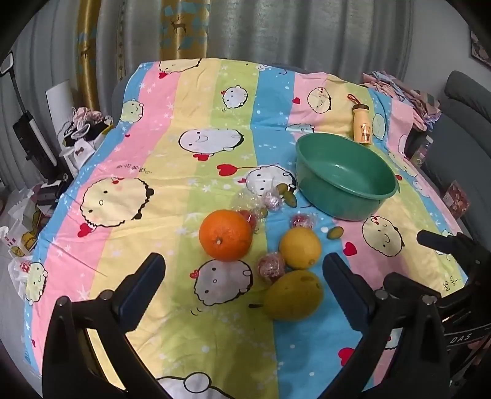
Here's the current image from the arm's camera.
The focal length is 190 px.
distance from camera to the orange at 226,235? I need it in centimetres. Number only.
20.9
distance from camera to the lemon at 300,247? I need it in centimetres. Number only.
20.6
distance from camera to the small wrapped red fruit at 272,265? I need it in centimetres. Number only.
20.7
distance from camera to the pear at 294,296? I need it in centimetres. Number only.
15.8
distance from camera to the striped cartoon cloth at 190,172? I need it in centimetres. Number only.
35.5
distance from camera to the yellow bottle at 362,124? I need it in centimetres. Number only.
50.5
